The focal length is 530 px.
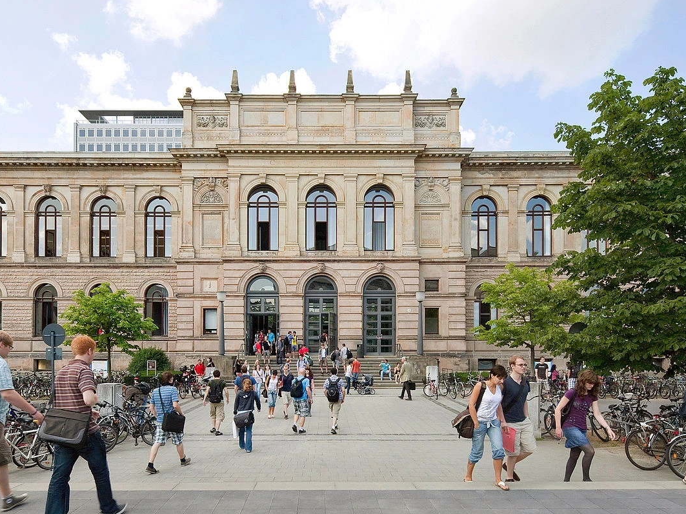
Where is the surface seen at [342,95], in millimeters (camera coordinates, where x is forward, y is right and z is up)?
(34160, -52, 10369)

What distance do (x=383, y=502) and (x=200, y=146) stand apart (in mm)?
30454

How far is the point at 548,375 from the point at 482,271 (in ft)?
29.3

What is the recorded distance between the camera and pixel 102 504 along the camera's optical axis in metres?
6.78

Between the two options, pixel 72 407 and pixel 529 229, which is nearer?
pixel 72 407

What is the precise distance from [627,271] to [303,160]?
24083 mm

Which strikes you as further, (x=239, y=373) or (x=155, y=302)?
(x=155, y=302)

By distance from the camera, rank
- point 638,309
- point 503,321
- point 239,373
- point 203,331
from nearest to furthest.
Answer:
point 638,309 < point 239,373 < point 503,321 < point 203,331

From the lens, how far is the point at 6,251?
1405 inches

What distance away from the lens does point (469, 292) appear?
1410 inches

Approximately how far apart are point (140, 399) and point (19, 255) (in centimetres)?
2540

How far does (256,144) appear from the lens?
112 feet

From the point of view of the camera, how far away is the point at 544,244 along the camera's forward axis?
3680 cm

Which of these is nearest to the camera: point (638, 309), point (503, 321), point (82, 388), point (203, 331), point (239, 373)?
point (82, 388)

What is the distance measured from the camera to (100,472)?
22.2ft

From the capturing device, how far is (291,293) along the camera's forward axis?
109 feet

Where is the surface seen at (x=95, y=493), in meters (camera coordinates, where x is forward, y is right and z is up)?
(8.19, -3.87, -3.70)

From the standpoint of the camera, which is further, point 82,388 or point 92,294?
point 92,294

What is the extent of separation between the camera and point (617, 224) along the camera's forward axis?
41.9 ft

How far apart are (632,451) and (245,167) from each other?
90.1ft

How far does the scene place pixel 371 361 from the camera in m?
31.4

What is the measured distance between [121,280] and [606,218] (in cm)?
3144

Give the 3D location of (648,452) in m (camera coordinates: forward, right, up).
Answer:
(10.66, 6.13, -3.92)
